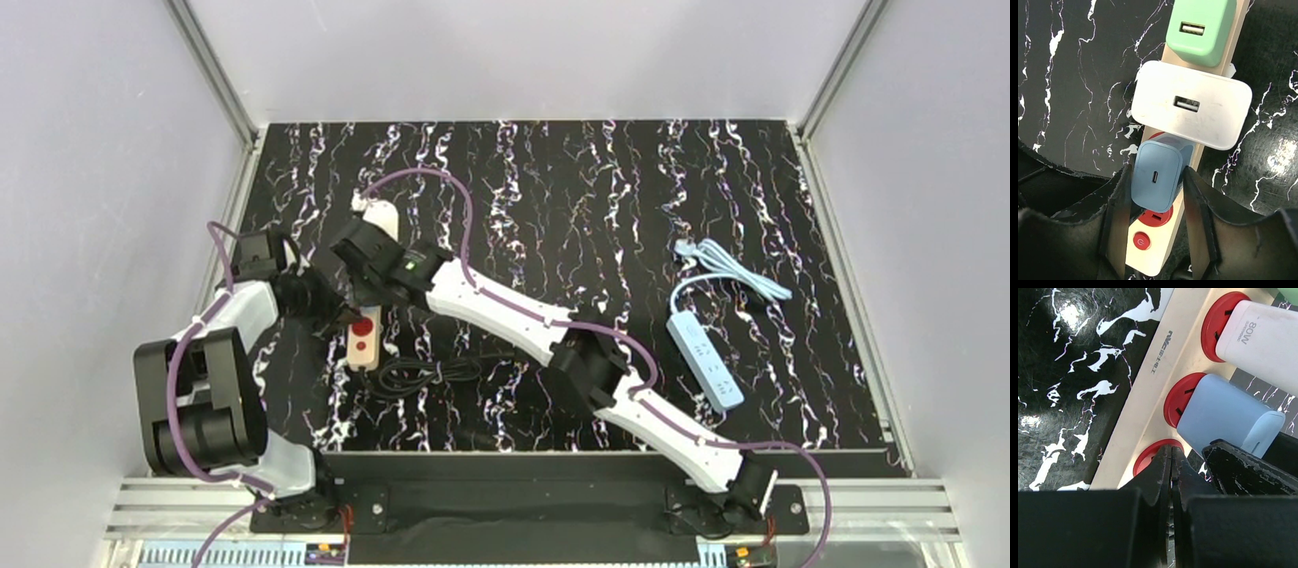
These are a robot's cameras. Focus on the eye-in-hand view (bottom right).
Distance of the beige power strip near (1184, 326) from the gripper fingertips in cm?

7.0

